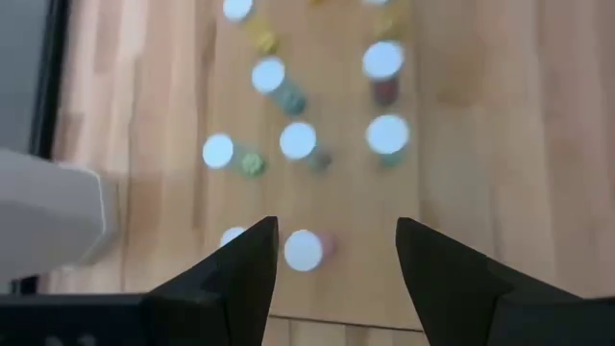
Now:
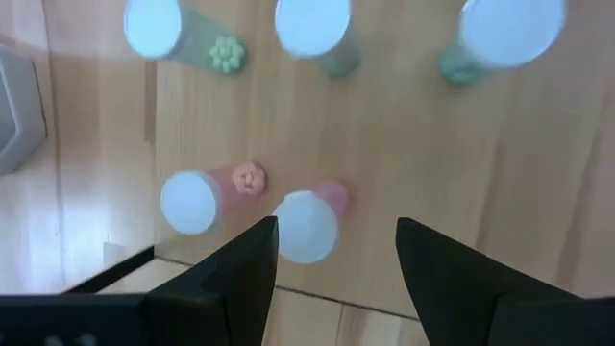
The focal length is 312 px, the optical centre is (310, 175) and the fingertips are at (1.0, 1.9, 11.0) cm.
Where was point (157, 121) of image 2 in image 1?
[207, 209]
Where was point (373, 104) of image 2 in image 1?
[341, 184]
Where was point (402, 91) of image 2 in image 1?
[357, 175]
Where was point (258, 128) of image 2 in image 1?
[273, 205]
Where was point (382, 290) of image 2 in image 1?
[375, 307]
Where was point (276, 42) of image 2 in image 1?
[281, 154]
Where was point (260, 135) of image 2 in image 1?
[275, 210]
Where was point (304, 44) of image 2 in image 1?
[295, 153]
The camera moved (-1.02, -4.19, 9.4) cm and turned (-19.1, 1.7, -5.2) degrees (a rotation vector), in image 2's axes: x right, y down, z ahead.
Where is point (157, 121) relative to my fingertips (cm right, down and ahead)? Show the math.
Match in image 1: (207, 209)
Lens distortion: small
Without the rotation = (207, 209) rotated by (19.1, -1.7, 5.2) degrees = (196, 93)
Disparity in x = 196 − 157 = 39 px
Pixels from centre = 196 − 310 = -114 px
Depth = (focal length × move right − pixels from centre × move ahead) ÷ disparity = (312 × (-1.02) − (-114) × 9.4) ÷ 39 = (-318.24 − (-1071.6)) ÷ 39 = 753.36 ÷ 39 = 19.3 cm
Right of the camera = (x − centre x) × depth ÷ focal length = (157 − 310) × 19.3 ÷ 312 = -9.5 cm
Down from the camera = (y − centre y) × depth ÷ focal length = (121 − 175) × 19.3 ÷ 312 = -3.3 cm
From the fingertips = (right, down, depth) − fingertips = (-9.5, -3.3, 19.3) − (1.0, 1.9, 11.0) = (-10.5, -5.2, 8.3) cm
Would closing now pinch that exact spot? no
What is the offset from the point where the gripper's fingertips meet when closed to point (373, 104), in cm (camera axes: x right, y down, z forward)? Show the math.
Match in image 1: (341, 184)
Lens distortion: small
Without the rotation = (341, 184) rotated by (19.1, -1.7, 5.2) degrees = (337, 80)
Disparity in x = 337 − 373 = -36 px
Pixels from centre = 337 − 310 = 27 px
Depth = (focal length × move right − pixels from centre × move ahead) ÷ disparity = (312 × (-1.02) − 27 × 9.4) ÷ (-36) = (-318.24 − 253.8) ÷ (-36) = -572.04 ÷ (-36) = 15.9 cm
Right of the camera = (x − centre x) × depth ÷ focal length = (373 − 310) × 15.9 ÷ 312 = 3.2 cm
Down from the camera = (y − centre y) × depth ÷ focal length = (104 − 175) × 15.9 ÷ 312 = -3.6 cm
From the fingertips = (right, down, depth) − fingertips = (3.2, -3.6, 15.9) − (1.0, 1.9, 11.0) = (2.2, -5.5, 4.9) cm
Would closing now pinch that exact spot? no
